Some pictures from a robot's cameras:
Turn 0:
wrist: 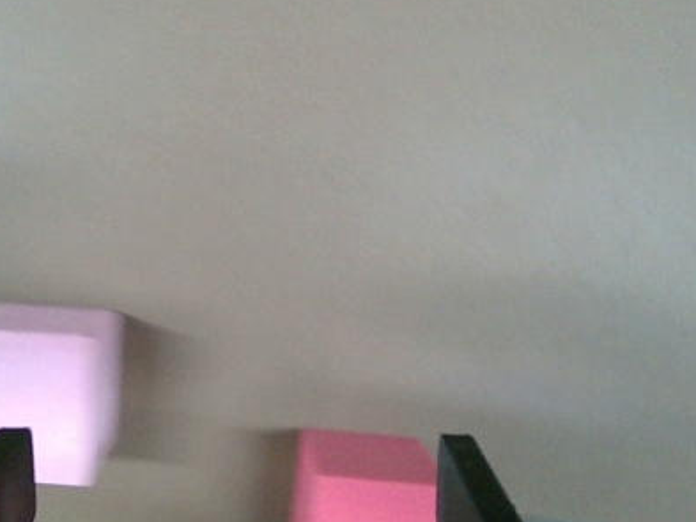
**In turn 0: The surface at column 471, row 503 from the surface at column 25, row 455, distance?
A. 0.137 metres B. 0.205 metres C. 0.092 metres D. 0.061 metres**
C

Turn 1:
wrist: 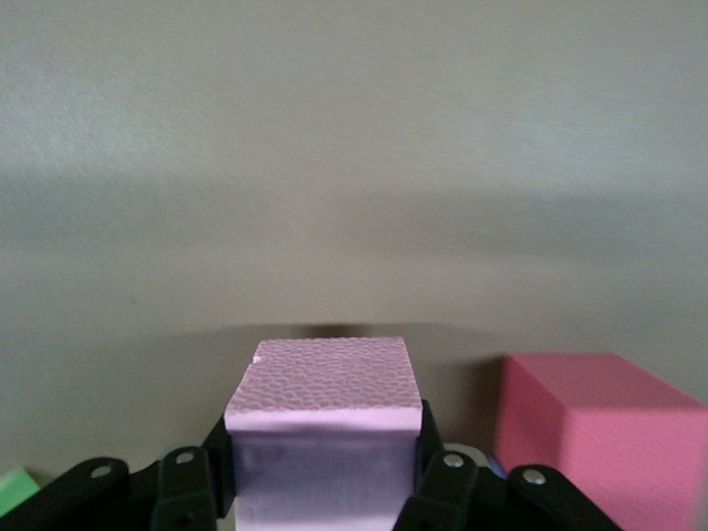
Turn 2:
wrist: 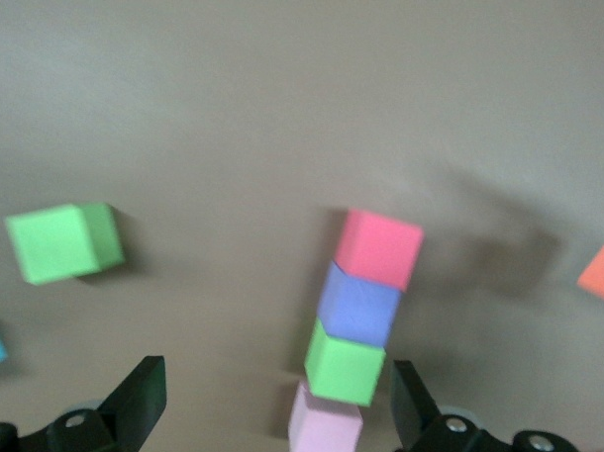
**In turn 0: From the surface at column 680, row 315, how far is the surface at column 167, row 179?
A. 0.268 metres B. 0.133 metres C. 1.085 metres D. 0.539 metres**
A

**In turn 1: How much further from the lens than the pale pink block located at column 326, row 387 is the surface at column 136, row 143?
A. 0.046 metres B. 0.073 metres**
A

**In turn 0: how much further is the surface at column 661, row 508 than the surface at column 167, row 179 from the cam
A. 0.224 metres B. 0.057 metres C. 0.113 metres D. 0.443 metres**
B

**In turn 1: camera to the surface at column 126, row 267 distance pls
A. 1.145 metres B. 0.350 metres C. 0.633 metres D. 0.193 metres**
D

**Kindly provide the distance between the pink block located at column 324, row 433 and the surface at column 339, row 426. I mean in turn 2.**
0.016 metres

